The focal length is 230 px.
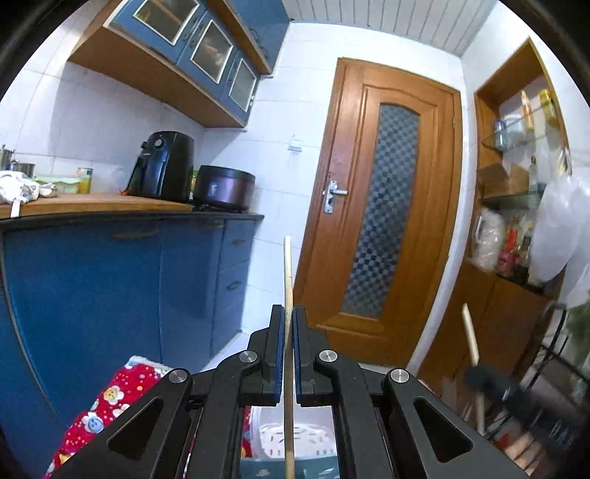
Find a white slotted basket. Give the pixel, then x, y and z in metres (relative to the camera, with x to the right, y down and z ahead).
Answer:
(313,439), at (0.032, 0.258, 0.236)

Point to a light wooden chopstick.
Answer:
[288,273]

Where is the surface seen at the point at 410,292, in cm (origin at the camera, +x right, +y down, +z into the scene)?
(70.8, 23.7, 120.2)

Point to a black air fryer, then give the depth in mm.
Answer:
(162,170), 704 mm

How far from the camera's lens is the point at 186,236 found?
69.5cm

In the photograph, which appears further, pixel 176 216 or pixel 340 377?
pixel 176 216

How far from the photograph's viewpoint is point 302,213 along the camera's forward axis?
4.202 feet

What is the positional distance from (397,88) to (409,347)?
1.653 m

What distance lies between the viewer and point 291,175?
1264 millimetres

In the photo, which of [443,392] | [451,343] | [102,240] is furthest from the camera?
[451,343]

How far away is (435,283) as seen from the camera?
1.161 metres

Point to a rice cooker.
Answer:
(225, 186)

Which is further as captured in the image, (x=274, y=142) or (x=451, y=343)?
(x=274, y=142)

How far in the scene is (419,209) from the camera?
1.131 metres

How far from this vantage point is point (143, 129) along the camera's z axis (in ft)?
2.699

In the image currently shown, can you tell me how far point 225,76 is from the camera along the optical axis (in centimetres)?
85.9

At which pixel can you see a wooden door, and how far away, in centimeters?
(384, 206), 117.5 centimeters

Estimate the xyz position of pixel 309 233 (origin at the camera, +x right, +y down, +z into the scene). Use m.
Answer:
(0.104, -0.109, 1.263)

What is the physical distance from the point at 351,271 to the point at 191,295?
847mm

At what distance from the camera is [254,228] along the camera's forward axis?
132.3 centimetres

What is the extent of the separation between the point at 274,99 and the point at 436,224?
124.3 centimetres

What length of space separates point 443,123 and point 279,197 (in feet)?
3.798
